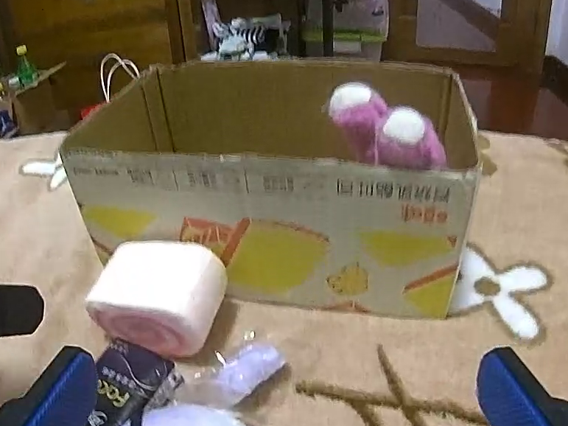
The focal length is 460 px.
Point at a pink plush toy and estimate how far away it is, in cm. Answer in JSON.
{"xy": [385, 135], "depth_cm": 20.5}
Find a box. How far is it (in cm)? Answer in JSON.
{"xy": [225, 135], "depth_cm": 38.2}
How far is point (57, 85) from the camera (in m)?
1.212
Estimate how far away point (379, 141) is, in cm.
21.2
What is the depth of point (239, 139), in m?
0.382
